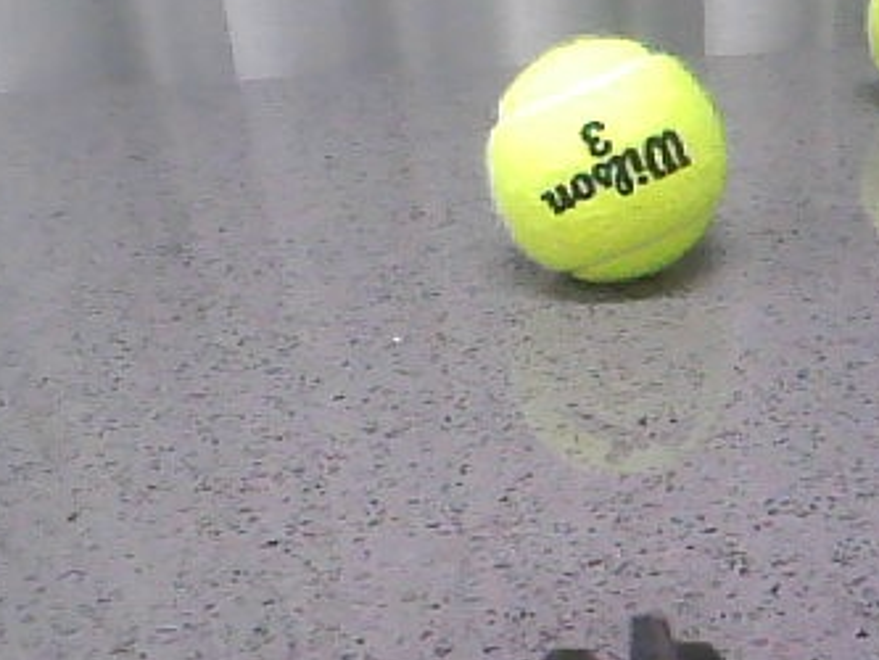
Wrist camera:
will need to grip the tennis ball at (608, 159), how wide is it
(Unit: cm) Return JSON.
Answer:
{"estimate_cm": 6.6}
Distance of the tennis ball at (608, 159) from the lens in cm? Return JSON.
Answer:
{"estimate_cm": 34.3}
